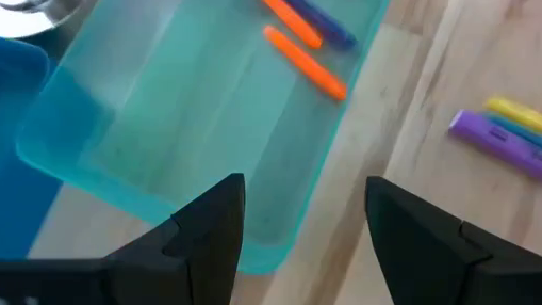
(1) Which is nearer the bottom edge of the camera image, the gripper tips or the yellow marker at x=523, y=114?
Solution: the gripper tips
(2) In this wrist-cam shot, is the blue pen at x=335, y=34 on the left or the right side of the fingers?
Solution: right
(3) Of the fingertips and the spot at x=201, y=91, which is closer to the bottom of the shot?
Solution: the fingertips
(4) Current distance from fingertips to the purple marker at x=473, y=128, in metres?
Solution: about 0.177m
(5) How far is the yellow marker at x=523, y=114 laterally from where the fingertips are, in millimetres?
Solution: 160mm right
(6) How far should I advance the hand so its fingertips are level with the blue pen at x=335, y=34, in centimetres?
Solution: about 18.7cm
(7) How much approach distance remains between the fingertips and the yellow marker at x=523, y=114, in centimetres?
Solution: about 13.4cm
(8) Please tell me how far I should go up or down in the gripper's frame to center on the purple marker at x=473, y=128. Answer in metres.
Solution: 0.022m down
